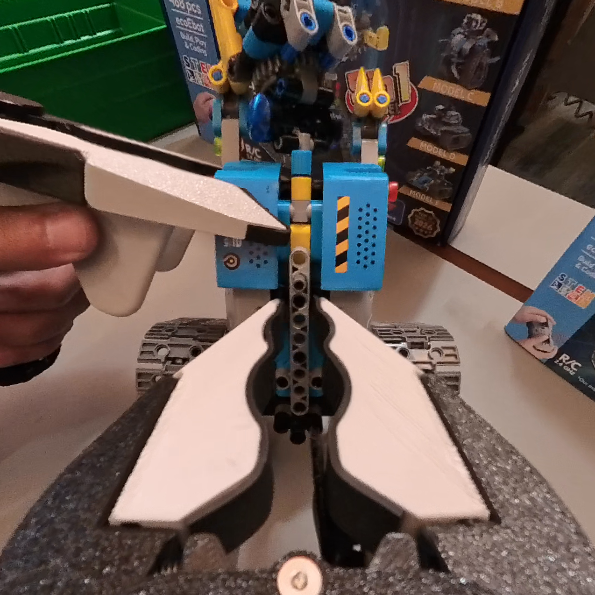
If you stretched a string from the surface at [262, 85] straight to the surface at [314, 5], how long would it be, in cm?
That's roughly 2.9cm.
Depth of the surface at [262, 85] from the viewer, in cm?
Estimated at 14.8cm.
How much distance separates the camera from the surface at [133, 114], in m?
It's 0.446m away.
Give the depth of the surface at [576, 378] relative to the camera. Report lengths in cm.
That's 25.2cm.
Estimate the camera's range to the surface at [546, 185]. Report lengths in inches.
It's about 64.0in away.
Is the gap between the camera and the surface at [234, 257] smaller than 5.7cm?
Nope.
